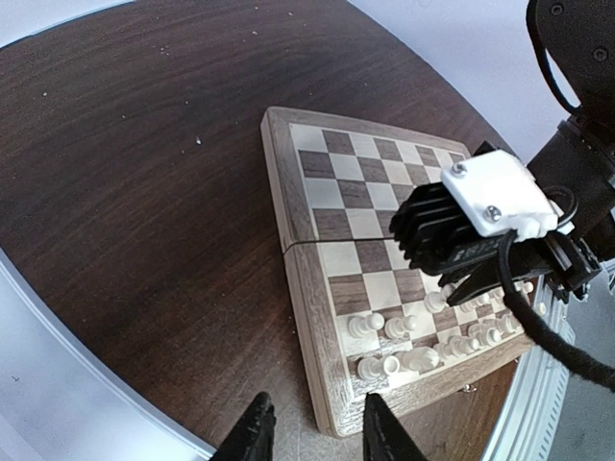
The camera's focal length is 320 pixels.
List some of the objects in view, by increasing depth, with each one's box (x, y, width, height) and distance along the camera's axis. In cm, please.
white chess piece: [395, 347, 45, 25]; 20.2 cm
white chess piece: [357, 355, 44, 25]; 21.1 cm
white chess piece: [348, 313, 36, 25]; 22.6 cm
white chess piece: [384, 316, 34, 23]; 23.0 cm
white chess piece: [441, 283, 15, 17]; 24.6 cm
white chess piece: [449, 336, 31, 19]; 25.2 cm
white chess piece: [468, 324, 34, 24]; 26.8 cm
wooden chess board: [261, 108, 268, 329]; 27.9 cm

